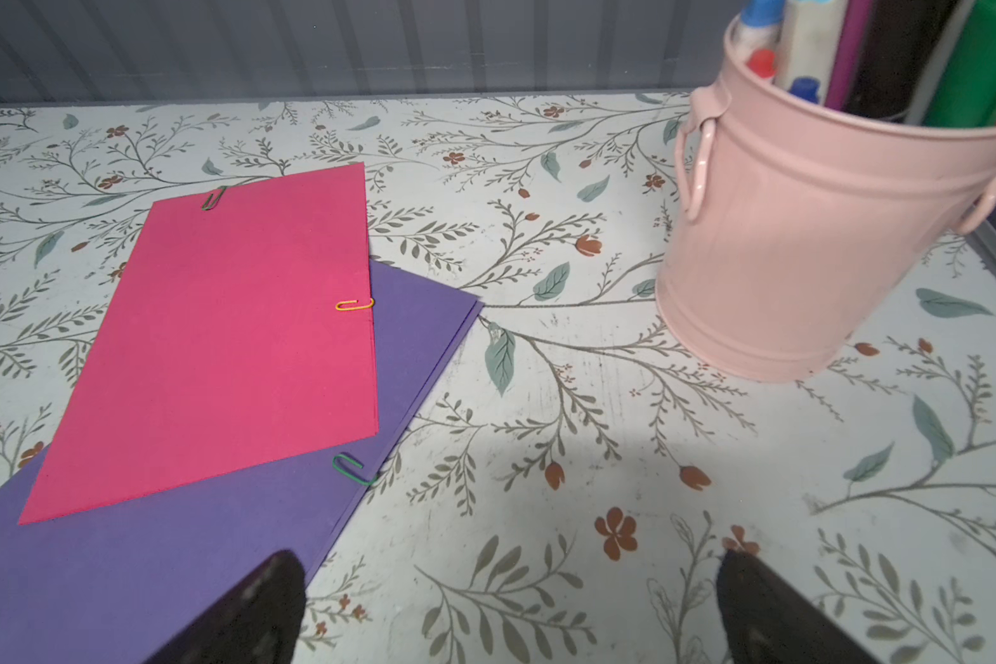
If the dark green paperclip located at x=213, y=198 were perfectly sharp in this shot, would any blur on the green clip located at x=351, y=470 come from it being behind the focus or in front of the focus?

in front of the focus

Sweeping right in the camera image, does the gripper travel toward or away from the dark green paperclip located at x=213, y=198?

away from

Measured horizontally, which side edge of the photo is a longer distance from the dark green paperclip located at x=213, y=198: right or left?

right

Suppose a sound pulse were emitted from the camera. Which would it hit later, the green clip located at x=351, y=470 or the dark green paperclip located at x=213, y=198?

the dark green paperclip

